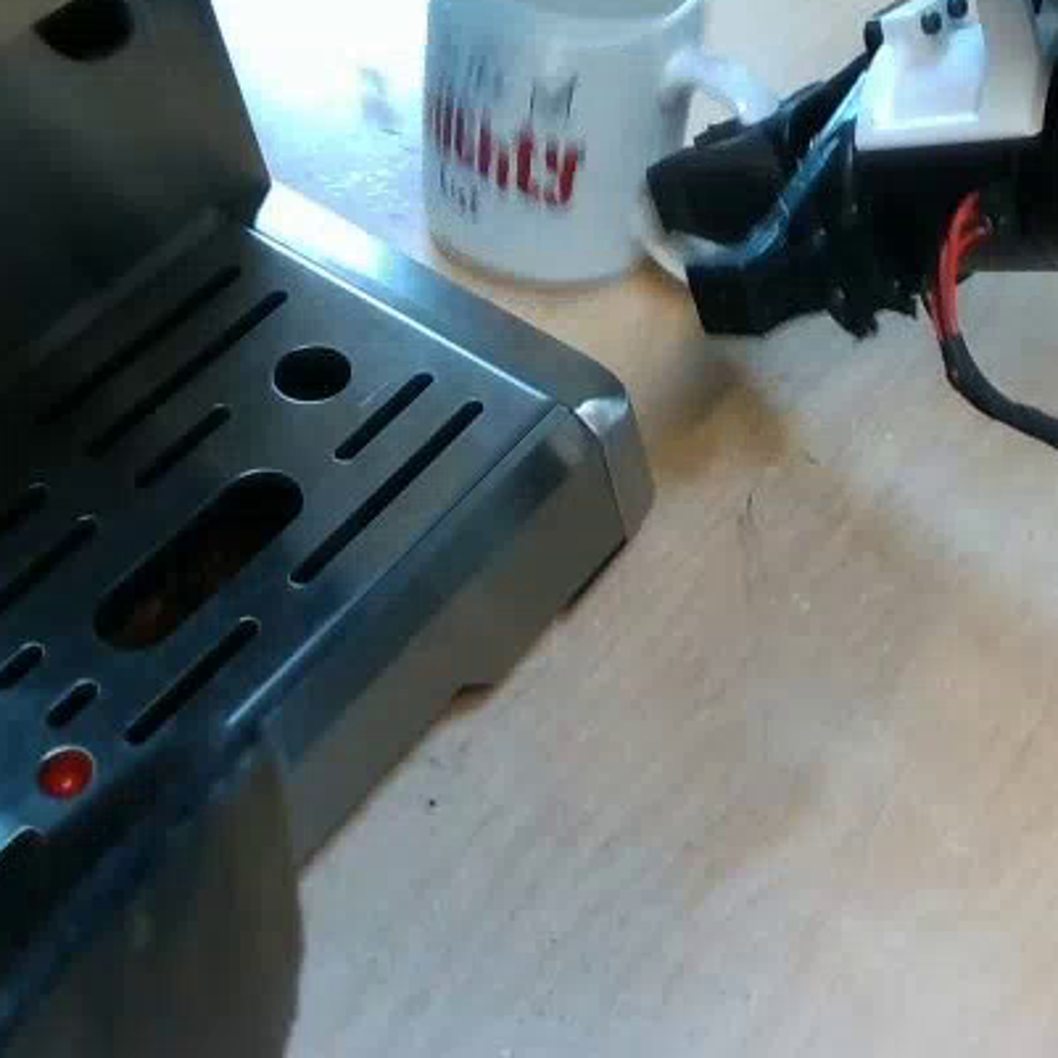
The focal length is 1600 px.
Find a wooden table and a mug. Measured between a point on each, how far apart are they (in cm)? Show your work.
Wooden table: at (995, 663), depth ≈ 43.0 cm
Mug: at (560, 83), depth ≈ 42.8 cm
Gap in the image plane ≈ 19.4 cm
Depth gap = 43.0 - 42.8 = 0.2 cm
Distance = √(gap in the image plane² + depth gap²) = √(19.4² + 0.2²) = 19.4 cm
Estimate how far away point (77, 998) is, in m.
0.084
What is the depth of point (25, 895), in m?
0.090
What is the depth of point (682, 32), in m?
0.439
